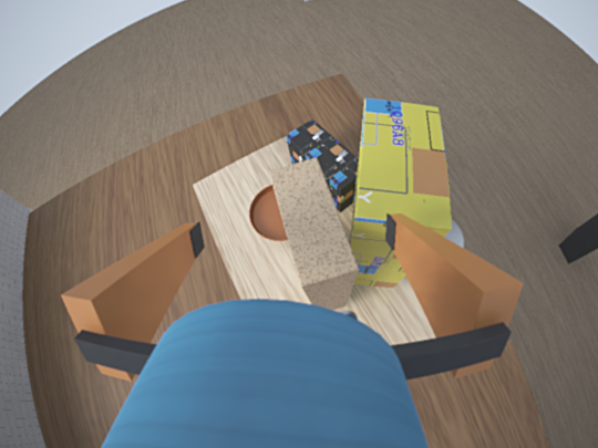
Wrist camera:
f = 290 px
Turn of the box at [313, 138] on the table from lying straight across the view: 53 degrees
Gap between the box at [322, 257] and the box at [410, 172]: 0.8 cm
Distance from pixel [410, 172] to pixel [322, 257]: 8.7 cm
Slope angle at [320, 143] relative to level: 0 degrees
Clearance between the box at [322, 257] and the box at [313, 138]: 5.3 cm
